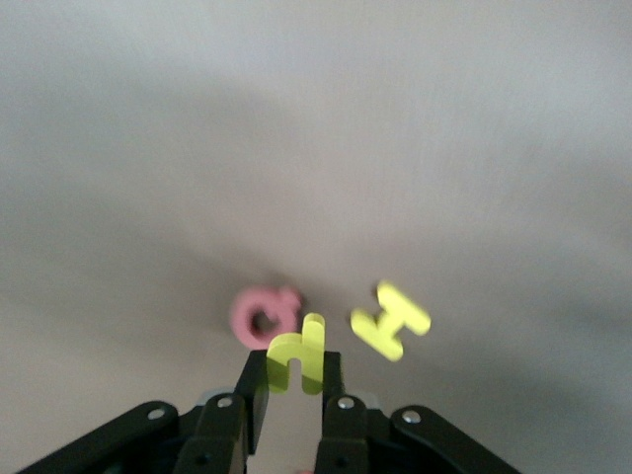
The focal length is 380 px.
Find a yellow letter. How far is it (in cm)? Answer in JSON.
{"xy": [306, 346], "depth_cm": 15.1}
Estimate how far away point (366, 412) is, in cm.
11.6
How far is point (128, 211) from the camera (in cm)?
19.0
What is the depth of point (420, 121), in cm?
17.4
